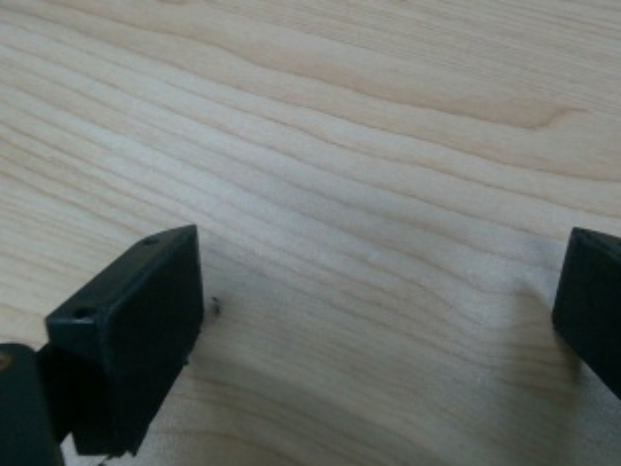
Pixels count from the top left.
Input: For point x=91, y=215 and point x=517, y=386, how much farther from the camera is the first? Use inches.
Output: 1.0 in.
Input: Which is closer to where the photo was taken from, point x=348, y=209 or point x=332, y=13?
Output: Point x=348, y=209.
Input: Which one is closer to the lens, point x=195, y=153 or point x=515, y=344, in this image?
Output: Point x=515, y=344.
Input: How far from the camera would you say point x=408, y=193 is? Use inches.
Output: 4.5 in.
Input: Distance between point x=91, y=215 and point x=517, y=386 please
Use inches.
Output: 4.4 in.
